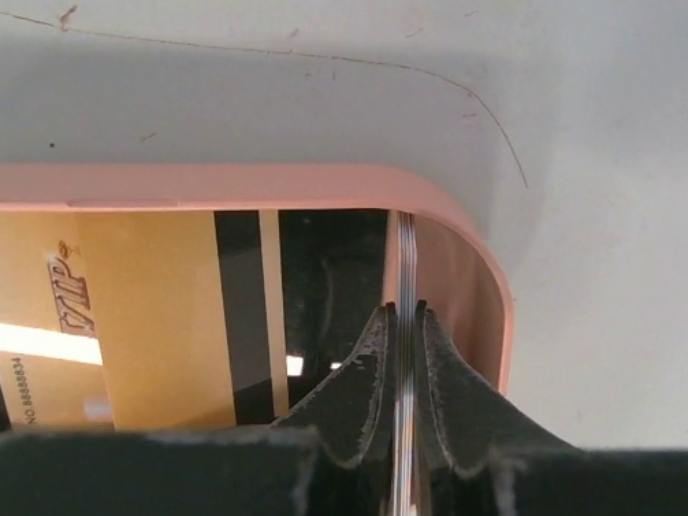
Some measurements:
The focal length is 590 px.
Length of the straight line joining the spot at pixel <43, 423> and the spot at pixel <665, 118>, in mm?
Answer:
Looks like 218 millimeters.
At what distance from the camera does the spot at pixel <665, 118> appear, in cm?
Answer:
It's roughly 17.1 centimeters from the lens.
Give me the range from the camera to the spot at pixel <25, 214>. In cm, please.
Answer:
Around 17.0 centimeters.
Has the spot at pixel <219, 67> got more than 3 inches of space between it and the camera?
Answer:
yes
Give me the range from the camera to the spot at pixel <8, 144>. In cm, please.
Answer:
About 18.3 centimeters from the camera.
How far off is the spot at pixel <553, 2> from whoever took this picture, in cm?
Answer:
16.0 centimeters from the camera.
